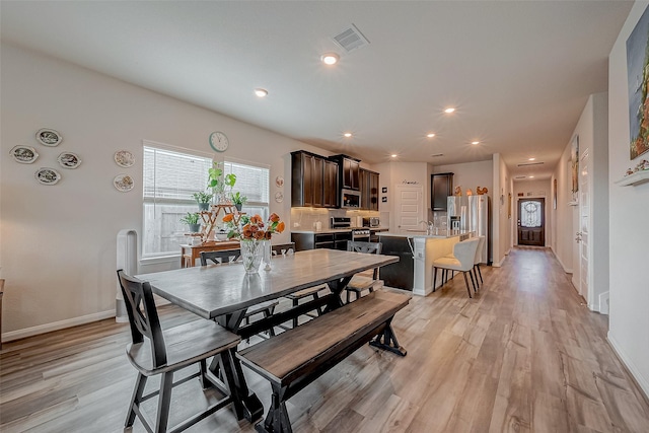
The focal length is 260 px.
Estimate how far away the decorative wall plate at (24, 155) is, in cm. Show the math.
Edges: (9, 152), (38, 157)
True size ≈ 28.7 cm
Size in pixels = √((38 - 9)² + (157 - 152)²) = 29 px
Distance from the camera = focal length × true size / size in pixels = 260 × 28.7 / 29 = 257.3 cm
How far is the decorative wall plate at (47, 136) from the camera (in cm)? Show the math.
Edges: (35, 135), (62, 139)
True size ≈ 28.3 cm
Size in pixels = √((62 - 35)² + (139 - 135)²) = 27 px
Distance from the camera = focal length × true size / size in pixels = 260 × 28.3 / 27 = 272.5 cm
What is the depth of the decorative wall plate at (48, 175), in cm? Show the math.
Edges: (35, 176), (61, 176)
True size ≈ 27.1 cm
Size in pixels = 61 - 35 = 26 px
Distance from the camera = focal length × true size / size in pixels = 260 × 27.1 / 26 = 271.0 cm
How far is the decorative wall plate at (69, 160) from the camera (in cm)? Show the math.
Edges: (57, 160), (81, 160)
True size ≈ 26.3 cm
Size in pixels = 81 - 57 = 24 px
Distance from the camera = focal length × true size / size in pixels = 260 × 26.3 / 24 = 284.9 cm
